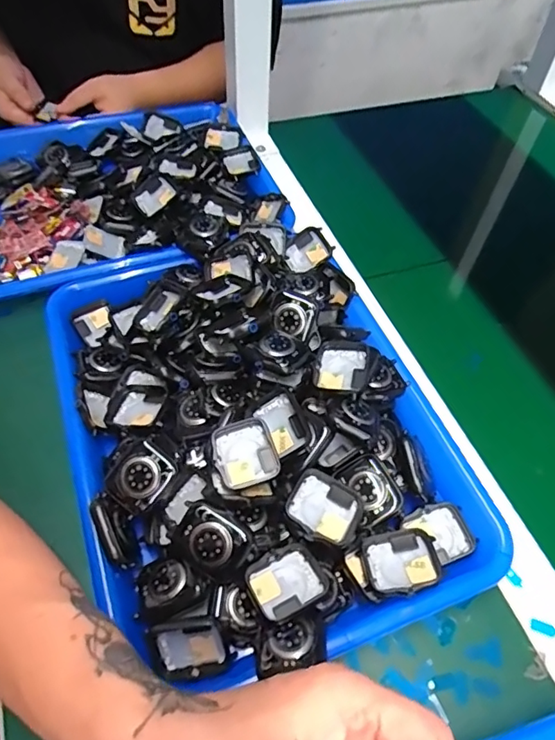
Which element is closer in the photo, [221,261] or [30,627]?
[30,627]

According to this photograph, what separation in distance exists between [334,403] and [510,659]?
18.5 centimetres

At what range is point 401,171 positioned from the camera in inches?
29.74

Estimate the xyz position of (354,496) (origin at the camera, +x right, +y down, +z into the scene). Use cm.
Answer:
(4.8, 7.9, 31.8)

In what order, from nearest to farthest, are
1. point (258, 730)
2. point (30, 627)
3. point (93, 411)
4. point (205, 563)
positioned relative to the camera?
point (258, 730) < point (30, 627) < point (205, 563) < point (93, 411)

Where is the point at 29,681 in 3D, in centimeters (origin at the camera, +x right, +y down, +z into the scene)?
(-10.7, 13.4, 22.2)

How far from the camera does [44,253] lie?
1.531ft

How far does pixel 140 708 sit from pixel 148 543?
0.446 feet

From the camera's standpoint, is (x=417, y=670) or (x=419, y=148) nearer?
(x=417, y=670)

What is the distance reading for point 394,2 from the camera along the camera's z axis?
44.99 inches

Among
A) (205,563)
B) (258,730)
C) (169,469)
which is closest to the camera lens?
(258,730)

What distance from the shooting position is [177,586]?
0.30m

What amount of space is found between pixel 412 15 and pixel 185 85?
73.2 cm

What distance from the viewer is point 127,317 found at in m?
0.41

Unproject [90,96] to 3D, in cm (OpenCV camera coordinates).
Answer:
(-25.6, -37.5, 70.3)

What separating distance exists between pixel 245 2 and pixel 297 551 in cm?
50.2

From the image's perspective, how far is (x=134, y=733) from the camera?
194mm

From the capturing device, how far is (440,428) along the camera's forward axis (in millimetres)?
374

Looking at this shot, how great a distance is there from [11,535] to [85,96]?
62.8cm

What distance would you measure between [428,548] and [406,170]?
1.996 ft

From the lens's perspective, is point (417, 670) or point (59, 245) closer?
point (417, 670)

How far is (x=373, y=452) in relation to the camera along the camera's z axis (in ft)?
1.14

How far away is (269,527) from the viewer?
314mm
